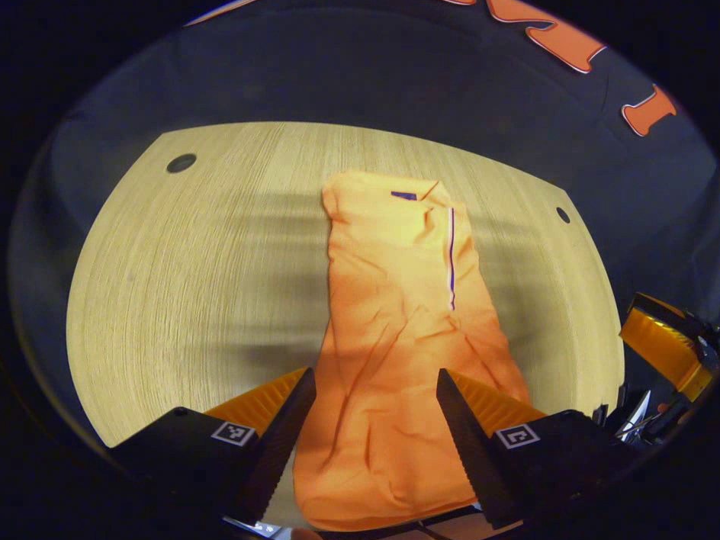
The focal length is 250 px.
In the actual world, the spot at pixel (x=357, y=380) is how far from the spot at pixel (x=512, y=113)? 0.586 metres
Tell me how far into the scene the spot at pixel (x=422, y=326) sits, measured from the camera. 0.252 metres
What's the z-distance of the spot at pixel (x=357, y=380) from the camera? 0.215 metres
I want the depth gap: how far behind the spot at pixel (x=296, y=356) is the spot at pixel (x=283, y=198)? 0.088 metres
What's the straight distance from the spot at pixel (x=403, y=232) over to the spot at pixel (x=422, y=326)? 0.133 metres
